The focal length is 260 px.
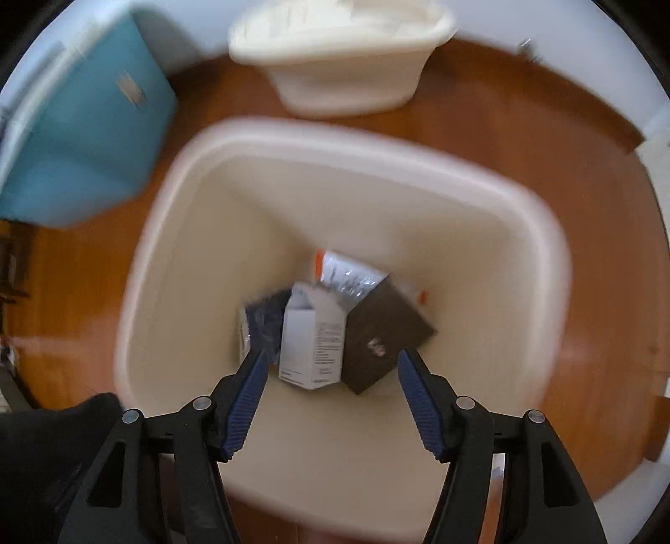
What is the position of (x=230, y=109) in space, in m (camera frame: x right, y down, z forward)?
(-0.248, -0.410, 0.458)

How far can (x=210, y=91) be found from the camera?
18.94 inches

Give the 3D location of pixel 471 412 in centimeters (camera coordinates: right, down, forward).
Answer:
(4.3, 4.0, 6.6)

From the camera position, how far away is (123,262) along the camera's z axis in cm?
43.4

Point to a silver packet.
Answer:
[348, 276]

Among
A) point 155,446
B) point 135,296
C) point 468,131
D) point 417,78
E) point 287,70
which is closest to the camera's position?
point 155,446

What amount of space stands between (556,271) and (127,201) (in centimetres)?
76.9

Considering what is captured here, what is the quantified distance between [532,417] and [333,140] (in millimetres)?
175

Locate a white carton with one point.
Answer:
(312, 343)

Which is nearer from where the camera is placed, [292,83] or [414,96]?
[292,83]

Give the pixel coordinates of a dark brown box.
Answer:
[385,335]

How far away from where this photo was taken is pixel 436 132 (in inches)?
15.66

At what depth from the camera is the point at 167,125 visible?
435 millimetres

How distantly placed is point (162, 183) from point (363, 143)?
1.732 feet

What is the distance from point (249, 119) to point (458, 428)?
0.595 meters

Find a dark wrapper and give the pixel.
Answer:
[264,322]

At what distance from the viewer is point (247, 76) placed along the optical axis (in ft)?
1.554

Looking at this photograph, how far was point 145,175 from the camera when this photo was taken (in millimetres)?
408

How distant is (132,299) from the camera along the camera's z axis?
5.08 inches

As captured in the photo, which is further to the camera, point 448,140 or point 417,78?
point 448,140

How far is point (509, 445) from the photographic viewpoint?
59 millimetres

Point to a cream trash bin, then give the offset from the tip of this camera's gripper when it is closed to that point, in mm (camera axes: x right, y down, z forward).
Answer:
[344,138], offset (4, -130, 16)
